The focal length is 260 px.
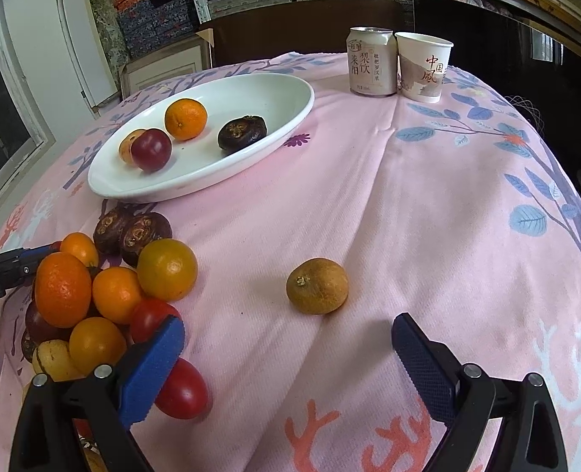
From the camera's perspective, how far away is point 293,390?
9.9 cm

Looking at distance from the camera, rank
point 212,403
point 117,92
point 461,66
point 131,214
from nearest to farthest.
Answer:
point 212,403 < point 131,214 < point 461,66 < point 117,92

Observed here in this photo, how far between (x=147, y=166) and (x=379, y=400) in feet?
0.817

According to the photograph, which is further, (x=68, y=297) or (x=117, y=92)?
(x=117, y=92)

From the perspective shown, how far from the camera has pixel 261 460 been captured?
0.080 metres

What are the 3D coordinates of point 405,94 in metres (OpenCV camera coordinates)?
(0.144, -0.180, 0.272)

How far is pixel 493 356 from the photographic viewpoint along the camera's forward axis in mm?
88

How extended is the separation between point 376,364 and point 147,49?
171.0cm

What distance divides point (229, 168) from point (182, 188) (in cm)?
3.6

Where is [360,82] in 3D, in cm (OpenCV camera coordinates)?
(8.7, -19.2, 27.6)

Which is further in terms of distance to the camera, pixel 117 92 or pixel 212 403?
pixel 117 92

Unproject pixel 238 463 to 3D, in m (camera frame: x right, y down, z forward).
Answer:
(-0.023, 0.099, 0.080)

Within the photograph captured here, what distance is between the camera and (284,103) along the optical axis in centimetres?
26.0

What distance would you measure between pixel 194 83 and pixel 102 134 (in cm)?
21.4

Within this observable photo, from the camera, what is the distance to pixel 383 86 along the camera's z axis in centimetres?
26.9

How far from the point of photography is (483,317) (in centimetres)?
10.0

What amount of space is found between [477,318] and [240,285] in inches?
5.07

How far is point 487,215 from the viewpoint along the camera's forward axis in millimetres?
130

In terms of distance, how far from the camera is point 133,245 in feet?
0.498

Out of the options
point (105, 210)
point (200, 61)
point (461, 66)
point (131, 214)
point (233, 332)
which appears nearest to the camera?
point (233, 332)

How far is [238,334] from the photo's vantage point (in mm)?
125

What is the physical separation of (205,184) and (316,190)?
80 mm

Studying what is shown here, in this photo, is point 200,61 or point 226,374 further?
point 200,61
